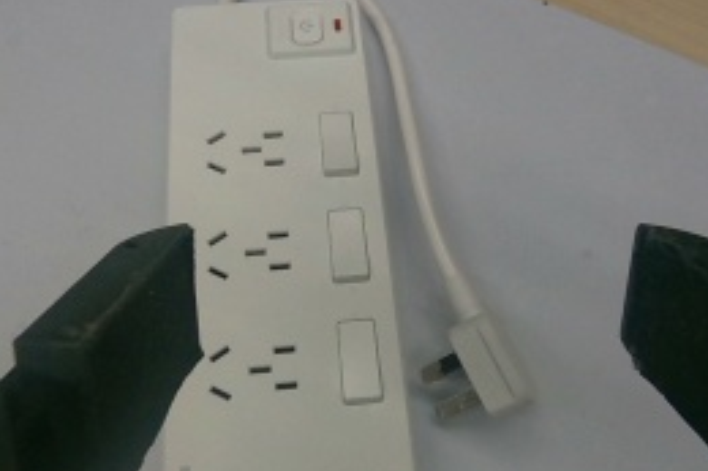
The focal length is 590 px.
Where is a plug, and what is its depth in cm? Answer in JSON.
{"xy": [483, 358], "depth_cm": 20.6}
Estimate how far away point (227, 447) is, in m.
0.202
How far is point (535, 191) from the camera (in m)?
0.264
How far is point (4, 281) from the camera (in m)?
0.243
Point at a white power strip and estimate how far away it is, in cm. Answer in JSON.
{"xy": [287, 431], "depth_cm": 20.4}
